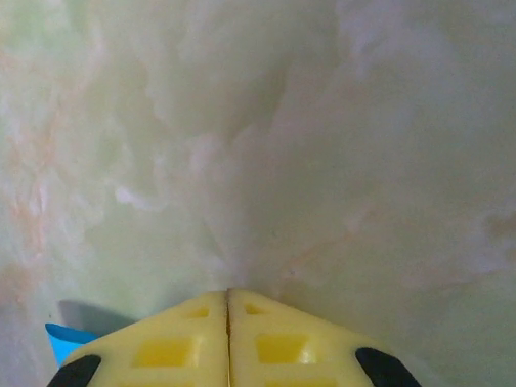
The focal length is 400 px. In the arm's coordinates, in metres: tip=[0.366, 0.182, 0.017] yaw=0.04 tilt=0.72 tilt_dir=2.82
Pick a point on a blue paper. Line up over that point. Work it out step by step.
Blue paper: at (66, 340)
Where the gripper would land: (240, 298)
Gap right in the picture ≈ -0.068 m
Gap up in the picture ≈ -0.036 m
Picture right, in the arm's axes = (cos(yaw), sin(yaw)) = (cos(0.04), sin(0.04)) = (0.999, 0.040)
Picture up, in the arm's axes = (-sin(yaw), cos(yaw)) = (-0.040, 0.999)
Move = gap right × picture right + gap up × picture up = -0.068 × (0.999, 0.040) + (-0.036) × (-0.040, 0.999) = (-0.066, -0.039) m
Target = tip + move = (0.366, 0.182) + (-0.066, -0.039) = (0.300, 0.143) m
Length of the move = √((-0.066)² + (-0.039)²) = 0.077 m
Lined up before moving (within 0.02 m)? 0.077 ≥ 0.02, so no
